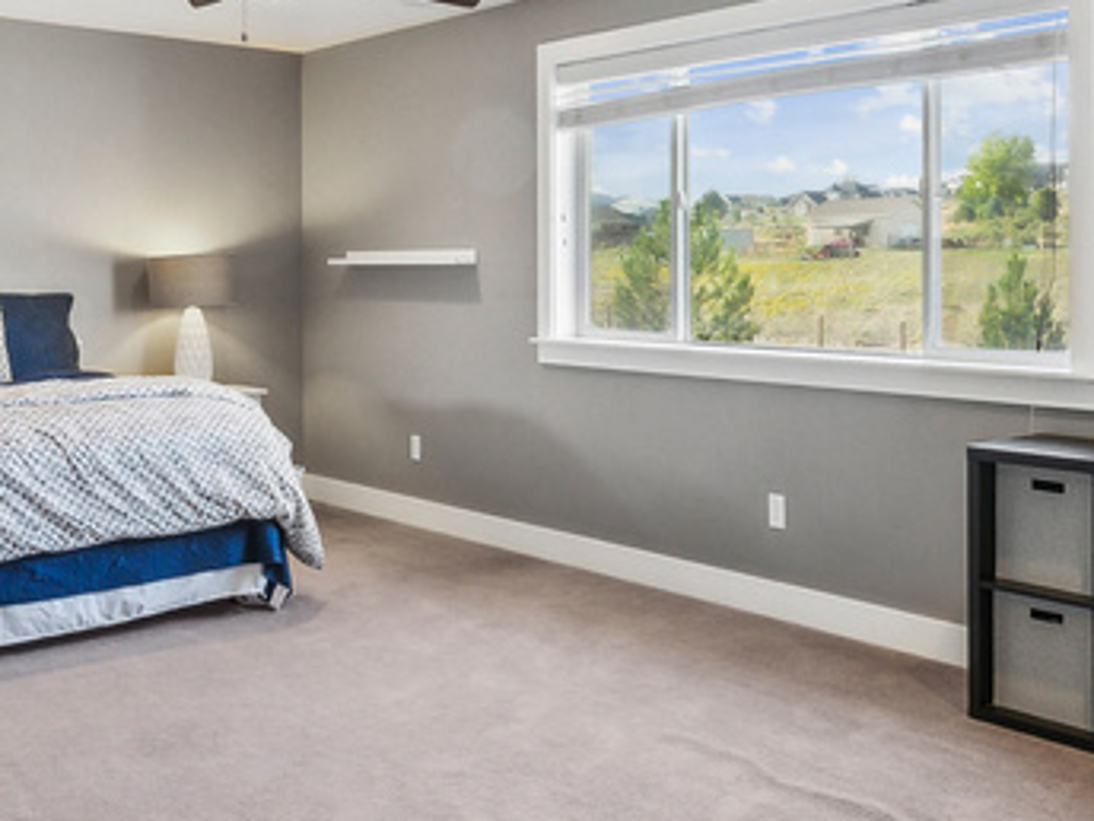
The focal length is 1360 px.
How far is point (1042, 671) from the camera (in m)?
3.506
